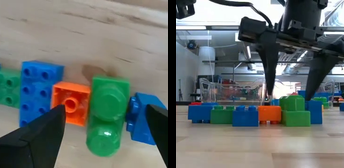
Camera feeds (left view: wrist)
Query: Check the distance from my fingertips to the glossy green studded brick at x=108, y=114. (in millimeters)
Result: 9
